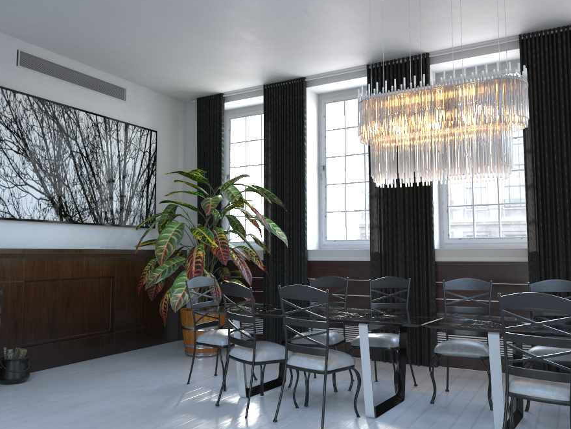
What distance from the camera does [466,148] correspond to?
14.0 feet

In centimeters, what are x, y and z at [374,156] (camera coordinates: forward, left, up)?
(444, -69, 45)

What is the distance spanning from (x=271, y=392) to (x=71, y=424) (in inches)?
64.3

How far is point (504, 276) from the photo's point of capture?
5.67 meters

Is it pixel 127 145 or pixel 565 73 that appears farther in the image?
pixel 127 145

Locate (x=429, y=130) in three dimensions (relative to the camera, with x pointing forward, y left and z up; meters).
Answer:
(4.11, -1.03, 0.60)

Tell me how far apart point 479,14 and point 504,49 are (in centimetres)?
80

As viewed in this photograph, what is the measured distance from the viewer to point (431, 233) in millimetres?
6015

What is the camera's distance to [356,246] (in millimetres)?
6932

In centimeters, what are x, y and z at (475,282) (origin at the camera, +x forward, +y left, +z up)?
(487, -161, -57)

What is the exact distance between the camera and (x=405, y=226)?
6205 mm

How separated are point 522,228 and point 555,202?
60 cm

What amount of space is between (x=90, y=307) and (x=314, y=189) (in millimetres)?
2979

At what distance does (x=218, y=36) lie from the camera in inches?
223

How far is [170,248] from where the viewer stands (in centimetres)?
616

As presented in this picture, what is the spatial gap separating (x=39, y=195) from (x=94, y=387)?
2.06m

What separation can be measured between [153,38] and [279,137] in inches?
80.6

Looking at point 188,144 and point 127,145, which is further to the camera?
point 188,144

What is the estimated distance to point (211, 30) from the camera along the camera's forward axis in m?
5.49

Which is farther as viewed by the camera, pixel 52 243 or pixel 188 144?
pixel 188 144

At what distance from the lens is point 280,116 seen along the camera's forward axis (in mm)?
7134

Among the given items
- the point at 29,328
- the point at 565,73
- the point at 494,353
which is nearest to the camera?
the point at 494,353

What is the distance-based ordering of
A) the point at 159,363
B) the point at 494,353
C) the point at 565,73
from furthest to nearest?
the point at 159,363 → the point at 565,73 → the point at 494,353
